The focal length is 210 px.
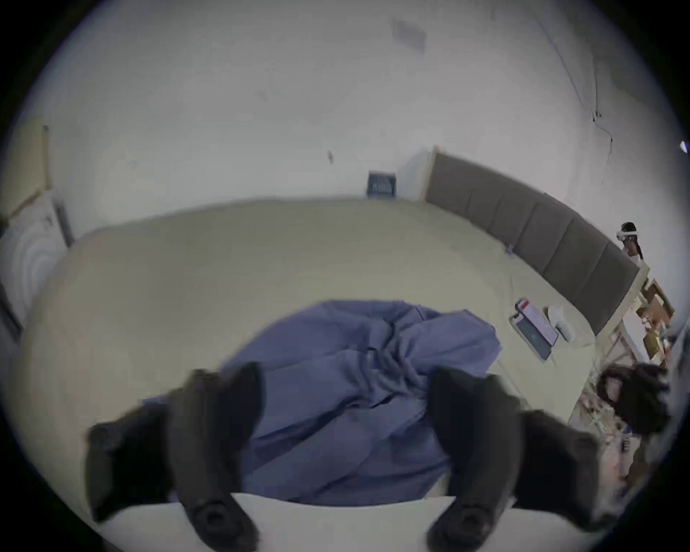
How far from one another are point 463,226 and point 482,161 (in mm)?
949

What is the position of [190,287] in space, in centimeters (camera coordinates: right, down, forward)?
(-32.3, 2.3, 35.4)

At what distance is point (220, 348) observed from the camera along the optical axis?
0.876 feet

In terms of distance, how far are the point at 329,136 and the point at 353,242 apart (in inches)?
23.95

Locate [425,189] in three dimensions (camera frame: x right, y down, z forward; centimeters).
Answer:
(47.6, -51.5, 110.2)

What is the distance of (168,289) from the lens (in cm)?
33.6

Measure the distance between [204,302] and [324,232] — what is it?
15.69 inches

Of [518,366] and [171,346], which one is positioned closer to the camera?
[171,346]

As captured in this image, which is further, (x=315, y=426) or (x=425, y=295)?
(x=425, y=295)

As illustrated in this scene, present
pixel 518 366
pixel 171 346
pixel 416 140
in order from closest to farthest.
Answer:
pixel 171 346 < pixel 518 366 < pixel 416 140

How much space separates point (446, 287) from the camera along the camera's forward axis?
0.465 meters

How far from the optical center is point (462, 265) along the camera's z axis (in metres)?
0.555

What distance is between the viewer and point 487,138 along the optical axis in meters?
1.077

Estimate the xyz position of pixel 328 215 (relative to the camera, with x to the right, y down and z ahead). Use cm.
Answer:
(-6.1, -22.4, 74.2)

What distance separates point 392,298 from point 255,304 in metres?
0.267

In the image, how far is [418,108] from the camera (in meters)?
0.840

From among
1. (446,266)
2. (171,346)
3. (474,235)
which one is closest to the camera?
(171,346)

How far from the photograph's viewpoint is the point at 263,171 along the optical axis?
0.810 m

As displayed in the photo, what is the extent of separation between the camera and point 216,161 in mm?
695

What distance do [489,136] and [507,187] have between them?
0.926m

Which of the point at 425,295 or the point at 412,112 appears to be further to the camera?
the point at 412,112

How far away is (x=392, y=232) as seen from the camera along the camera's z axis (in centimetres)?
67.7

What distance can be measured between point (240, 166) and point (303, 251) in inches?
23.59
